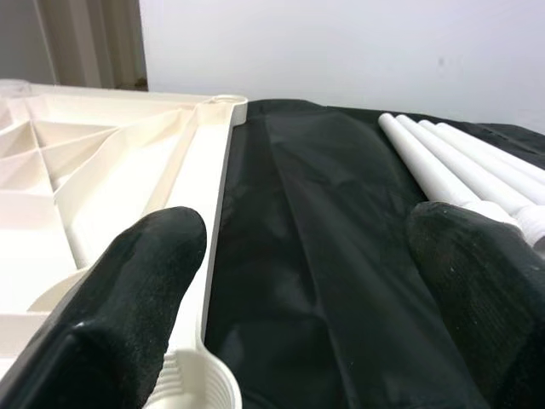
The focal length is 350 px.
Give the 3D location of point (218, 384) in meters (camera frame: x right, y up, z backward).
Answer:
(-0.023, -0.074, -0.139)

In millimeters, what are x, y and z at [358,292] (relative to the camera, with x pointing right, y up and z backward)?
(57, -61, -236)

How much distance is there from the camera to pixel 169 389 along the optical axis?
0.445 ft

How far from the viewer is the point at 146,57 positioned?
0.584 metres

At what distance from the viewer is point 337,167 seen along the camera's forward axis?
16.46 inches

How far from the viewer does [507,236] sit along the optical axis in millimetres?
69

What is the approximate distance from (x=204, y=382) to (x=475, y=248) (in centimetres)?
11.9

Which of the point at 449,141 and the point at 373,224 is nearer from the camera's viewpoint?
the point at 373,224

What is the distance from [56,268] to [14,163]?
5.73 inches

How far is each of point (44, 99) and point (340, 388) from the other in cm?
55.5

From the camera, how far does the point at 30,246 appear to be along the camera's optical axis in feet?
0.790

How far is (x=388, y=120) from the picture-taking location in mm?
585

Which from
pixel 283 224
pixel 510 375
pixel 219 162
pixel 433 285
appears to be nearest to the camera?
pixel 510 375

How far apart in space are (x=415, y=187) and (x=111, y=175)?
0.335 m

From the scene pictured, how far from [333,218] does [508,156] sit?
0.289 meters

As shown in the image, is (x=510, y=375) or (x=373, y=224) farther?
(x=373, y=224)

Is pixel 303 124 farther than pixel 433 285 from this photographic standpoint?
Yes

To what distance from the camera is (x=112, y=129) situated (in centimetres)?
39.0

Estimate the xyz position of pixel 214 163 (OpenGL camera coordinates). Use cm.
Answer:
(-6.5, 4.3, -36.5)

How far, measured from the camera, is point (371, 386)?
174mm

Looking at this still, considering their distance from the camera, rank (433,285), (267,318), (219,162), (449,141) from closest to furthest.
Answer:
1. (433,285)
2. (267,318)
3. (219,162)
4. (449,141)

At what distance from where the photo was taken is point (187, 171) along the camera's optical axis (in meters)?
0.356

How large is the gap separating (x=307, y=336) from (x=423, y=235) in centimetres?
13.0
